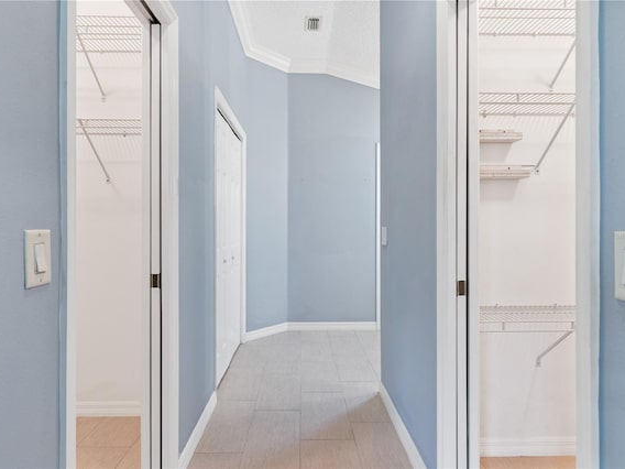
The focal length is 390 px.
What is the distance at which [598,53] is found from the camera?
29.7 inches

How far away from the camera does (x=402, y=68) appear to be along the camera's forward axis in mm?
2209

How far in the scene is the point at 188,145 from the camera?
199 centimetres

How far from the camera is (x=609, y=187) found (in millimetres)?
740

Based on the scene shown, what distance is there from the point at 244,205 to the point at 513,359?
2.81 meters

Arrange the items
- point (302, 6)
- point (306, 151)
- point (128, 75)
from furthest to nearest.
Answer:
point (306, 151), point (302, 6), point (128, 75)

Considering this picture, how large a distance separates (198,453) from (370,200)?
11.1 ft

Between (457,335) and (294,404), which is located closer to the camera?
(457,335)

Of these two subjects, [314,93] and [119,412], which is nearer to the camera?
[119,412]

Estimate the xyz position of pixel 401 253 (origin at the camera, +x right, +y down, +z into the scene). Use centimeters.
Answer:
(50, 11, 221)

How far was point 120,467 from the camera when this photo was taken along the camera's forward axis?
6.43 feet

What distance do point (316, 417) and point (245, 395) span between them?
1.93 feet

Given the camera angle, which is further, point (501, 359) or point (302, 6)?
point (302, 6)

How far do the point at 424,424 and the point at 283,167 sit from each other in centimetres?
340

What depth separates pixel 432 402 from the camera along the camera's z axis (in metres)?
1.69

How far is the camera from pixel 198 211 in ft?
7.22

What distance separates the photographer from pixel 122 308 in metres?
2.48

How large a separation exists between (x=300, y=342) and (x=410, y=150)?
2673 mm

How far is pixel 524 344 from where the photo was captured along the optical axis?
6.73ft

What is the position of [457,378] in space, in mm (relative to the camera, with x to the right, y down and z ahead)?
(585, 581, 1598)

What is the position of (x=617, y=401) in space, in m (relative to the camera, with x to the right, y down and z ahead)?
(0.56, 0.30, 0.73)

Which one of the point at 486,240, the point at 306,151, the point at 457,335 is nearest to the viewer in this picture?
the point at 457,335

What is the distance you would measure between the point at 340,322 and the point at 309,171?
185 centimetres
